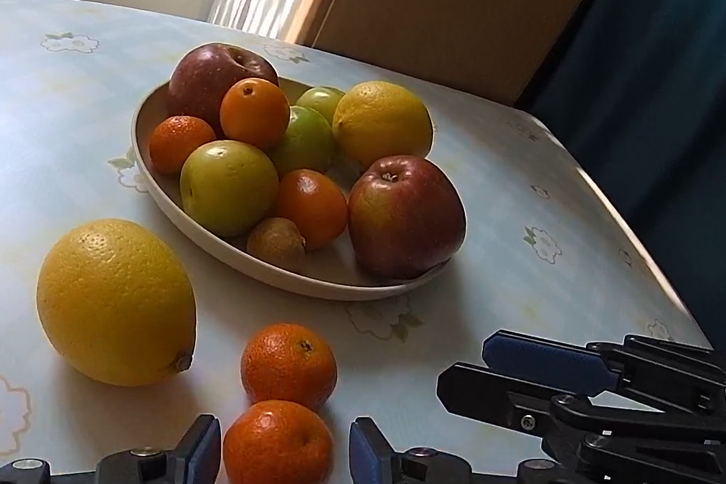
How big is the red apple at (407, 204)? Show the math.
Real size ≈ 6.3 cm
Opposite edges: (407, 155), (407, 278)
Apparent size = 278 − 155 = 123 px
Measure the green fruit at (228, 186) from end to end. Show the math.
Real size ≈ 4.5 cm
Opposite edges: (188, 156), (265, 214)
Apparent size = √((265 − 188)² + (214 − 156)²) = 96 px
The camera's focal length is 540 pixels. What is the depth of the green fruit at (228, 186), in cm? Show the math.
Distance from the camera = focal length × real size ÷ apparent size = 540 × 4.5 ÷ 96 = 25.3 cm
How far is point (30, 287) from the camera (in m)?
0.21
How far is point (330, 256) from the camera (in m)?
0.29
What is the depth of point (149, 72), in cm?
35.9
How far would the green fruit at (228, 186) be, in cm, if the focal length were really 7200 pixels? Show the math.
Distance from the camera = focal length × real size ÷ apparent size = 7200 × 4.5 ÷ 96 = 337.5 cm
